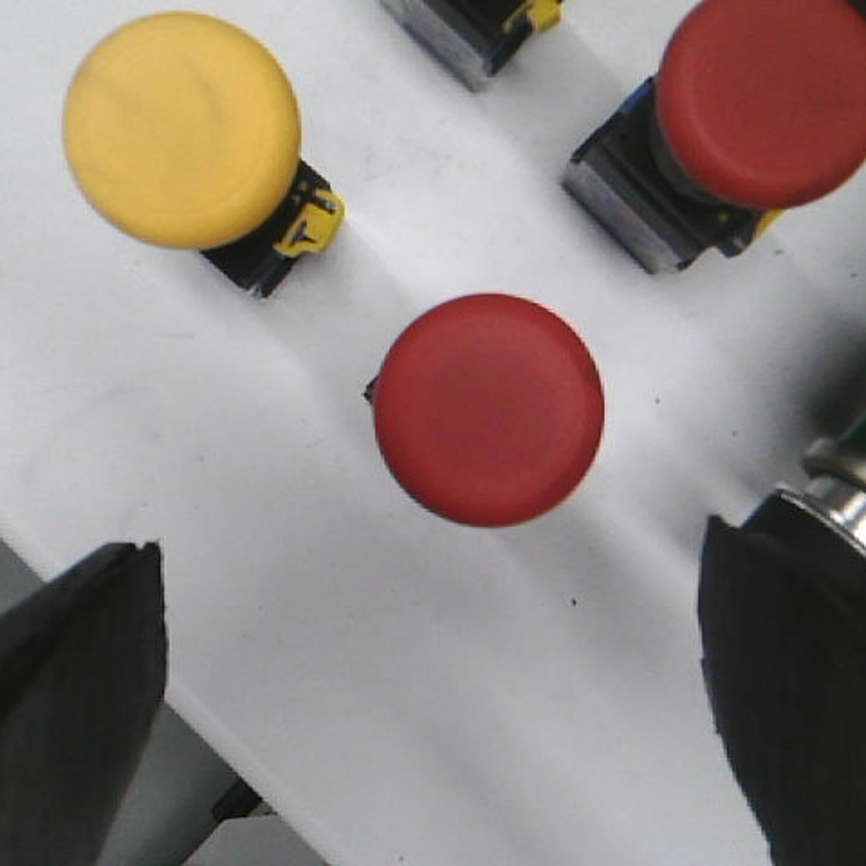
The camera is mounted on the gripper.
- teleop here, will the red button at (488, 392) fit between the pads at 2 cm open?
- No
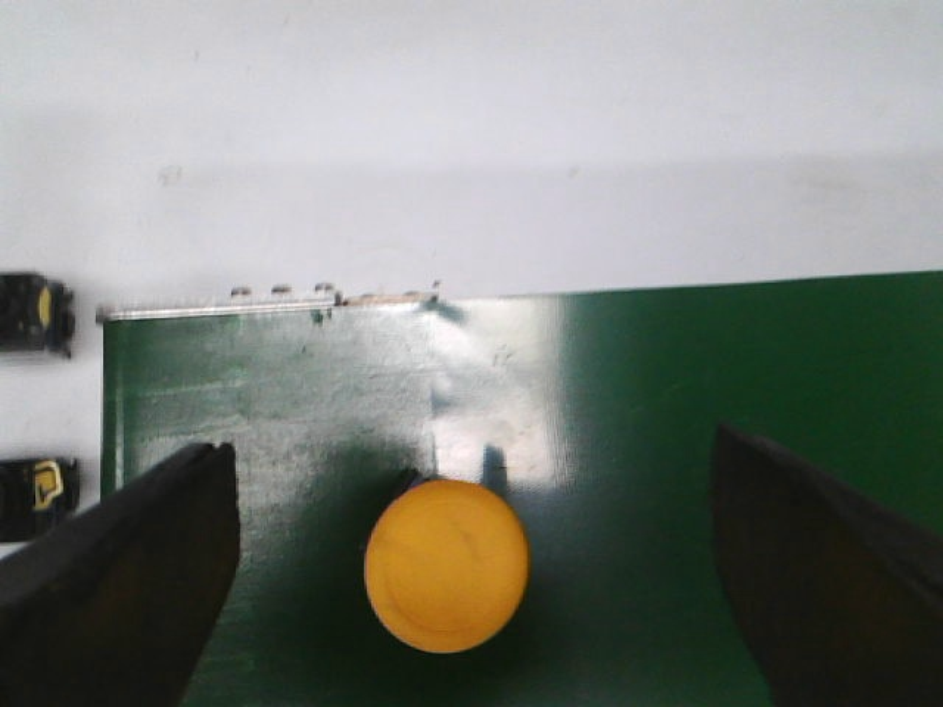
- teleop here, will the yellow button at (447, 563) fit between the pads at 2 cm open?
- No
